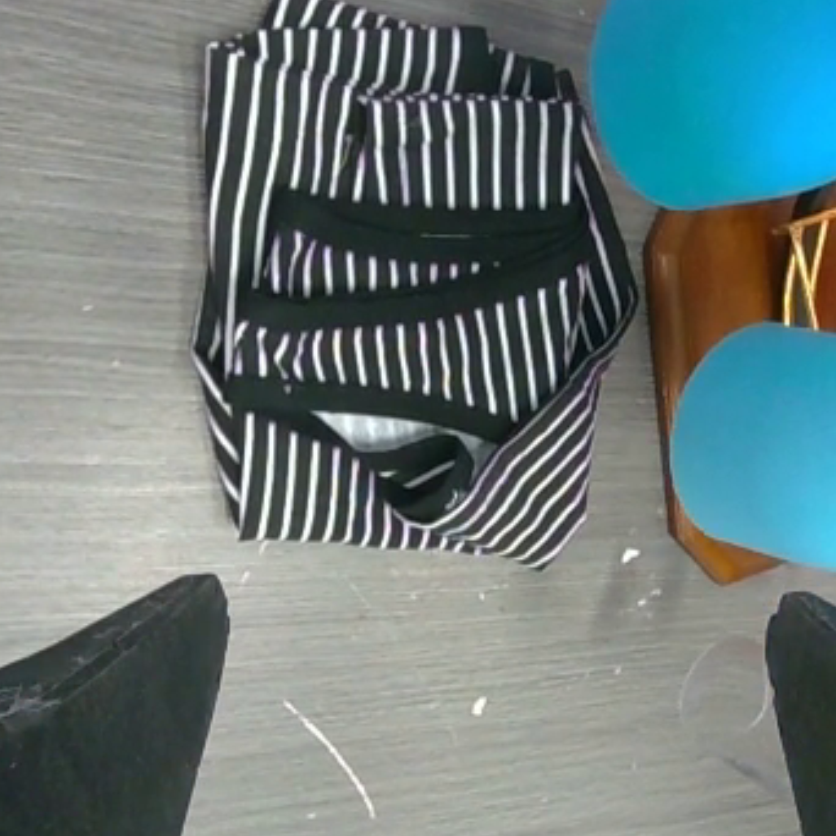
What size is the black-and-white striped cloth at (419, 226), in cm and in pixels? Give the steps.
Physical span ≈ 20.9 cm
Edge pixels: (406, 545), (428, 28)
Span in pixels = √((428 − 406)² + (545 − 28)²) = 517 px
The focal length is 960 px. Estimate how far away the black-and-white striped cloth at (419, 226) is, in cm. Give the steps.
Distance = focal length × physical span ÷ span in pixels = 960 × 20.9 ÷ 517 = 38.8 cm
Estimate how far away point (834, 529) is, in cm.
29.5
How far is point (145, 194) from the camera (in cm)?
35.2
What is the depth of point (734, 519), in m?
0.328
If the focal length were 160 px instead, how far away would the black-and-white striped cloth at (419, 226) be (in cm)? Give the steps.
Distance = focal length × physical span ÷ span in pixels = 160 × 20.9 ÷ 517 = 6.5 cm
